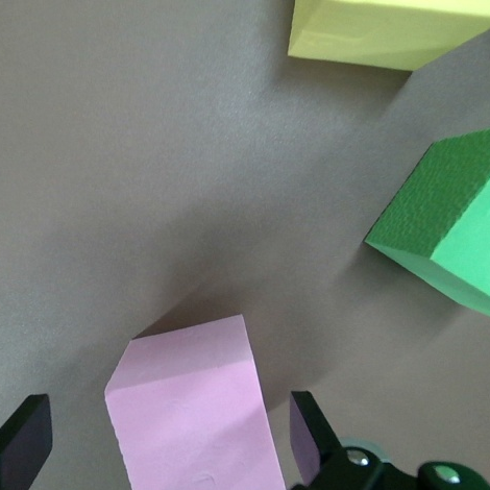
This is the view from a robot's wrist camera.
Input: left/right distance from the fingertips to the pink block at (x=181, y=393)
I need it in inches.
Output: 0.2 inches to the right
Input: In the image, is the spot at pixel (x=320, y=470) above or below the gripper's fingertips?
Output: Below
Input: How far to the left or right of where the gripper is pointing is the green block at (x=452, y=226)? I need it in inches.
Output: 4.1 inches to the right
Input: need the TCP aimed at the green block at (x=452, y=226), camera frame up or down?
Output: Up
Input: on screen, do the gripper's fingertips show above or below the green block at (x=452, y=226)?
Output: Below
